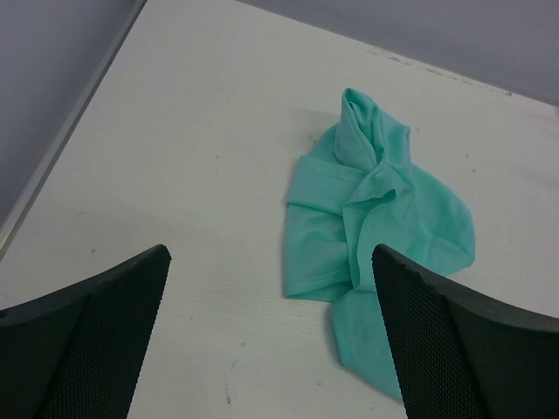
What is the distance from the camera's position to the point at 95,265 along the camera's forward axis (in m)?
0.368

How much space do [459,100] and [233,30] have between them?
0.408 meters

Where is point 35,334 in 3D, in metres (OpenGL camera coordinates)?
(-0.050, -0.025, -0.067)

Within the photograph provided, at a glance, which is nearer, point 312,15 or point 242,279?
point 242,279

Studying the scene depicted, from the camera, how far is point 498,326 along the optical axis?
0.065m

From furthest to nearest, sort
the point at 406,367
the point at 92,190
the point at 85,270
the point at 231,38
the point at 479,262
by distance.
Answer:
the point at 231,38 → the point at 479,262 → the point at 92,190 → the point at 85,270 → the point at 406,367

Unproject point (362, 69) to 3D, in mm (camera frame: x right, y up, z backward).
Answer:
(133, 243, -577)

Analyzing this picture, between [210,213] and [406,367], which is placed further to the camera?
[210,213]

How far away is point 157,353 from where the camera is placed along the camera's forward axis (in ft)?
1.140

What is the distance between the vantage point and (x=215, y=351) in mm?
360

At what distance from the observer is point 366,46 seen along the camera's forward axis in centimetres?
60.2

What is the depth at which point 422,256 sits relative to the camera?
1.306 feet

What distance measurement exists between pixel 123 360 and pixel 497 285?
0.502 meters

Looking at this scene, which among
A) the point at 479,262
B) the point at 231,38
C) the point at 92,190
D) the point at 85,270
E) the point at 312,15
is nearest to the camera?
the point at 85,270

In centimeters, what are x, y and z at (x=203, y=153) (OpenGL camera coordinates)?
(-10.8, 7.8, -44.9)

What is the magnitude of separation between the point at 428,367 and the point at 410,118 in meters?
0.529

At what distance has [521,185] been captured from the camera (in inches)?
21.63

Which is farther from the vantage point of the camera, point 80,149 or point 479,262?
point 479,262

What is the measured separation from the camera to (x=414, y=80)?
1.945 ft

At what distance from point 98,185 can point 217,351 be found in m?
0.238

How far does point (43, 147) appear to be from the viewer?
1.374 feet

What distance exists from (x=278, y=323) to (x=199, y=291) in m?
0.095

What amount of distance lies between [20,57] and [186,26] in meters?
0.242
